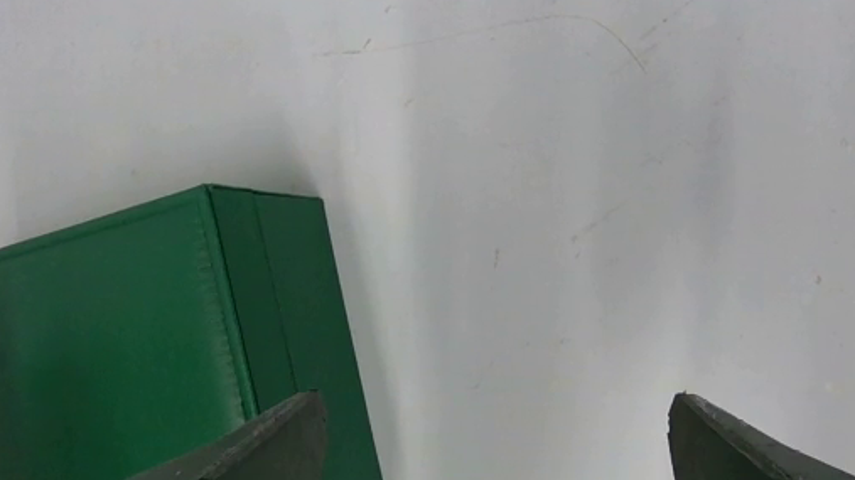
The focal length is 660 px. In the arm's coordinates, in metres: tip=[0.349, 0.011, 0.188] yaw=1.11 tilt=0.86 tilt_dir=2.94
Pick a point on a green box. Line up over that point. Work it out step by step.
Green box: pixel (132, 332)
Where the gripper would land: (607, 339)
Gap right in the picture: about -0.190 m
Gap up in the picture: about 0.008 m
Picture right, in the arm's axes = (cos(yaw), sin(yaw)) = (cos(1.11), sin(1.11)) = (0.445, 0.896)
Picture up, in the arm's axes = (-sin(yaw), cos(yaw)) = (-0.896, 0.445)
Move = gap right * picture right + gap up * picture up = -0.190 * (0.445, 0.896) + 0.008 * (-0.896, 0.445) = (-0.092, -0.167) m
New position = tip + move = (0.349, 0.011) + (-0.092, -0.167) = (0.257, -0.156) m
Distance to move = sqrt((-0.092)^2 + (-0.167)^2) = 0.191 m
Already lined up (within 0.02 m)? 0.191 >= 0.02, so no
